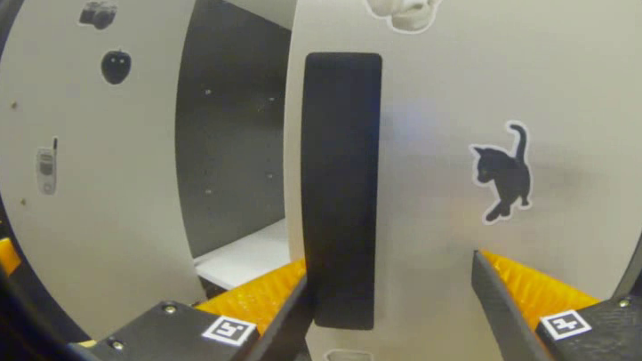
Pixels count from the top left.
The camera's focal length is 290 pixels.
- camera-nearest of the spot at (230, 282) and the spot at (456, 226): spot at (456, 226)
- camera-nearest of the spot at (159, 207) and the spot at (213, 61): spot at (159, 207)
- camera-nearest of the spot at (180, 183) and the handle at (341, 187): handle at (341, 187)
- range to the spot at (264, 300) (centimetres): 11.2
